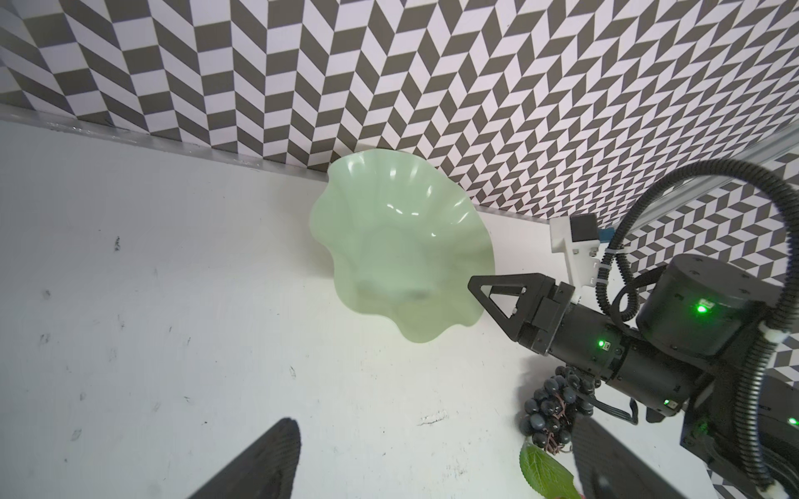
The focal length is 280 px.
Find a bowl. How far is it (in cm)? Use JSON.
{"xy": [401, 242], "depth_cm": 37.7}
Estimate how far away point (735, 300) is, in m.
0.164
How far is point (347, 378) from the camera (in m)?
0.283
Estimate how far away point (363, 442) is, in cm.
26.8
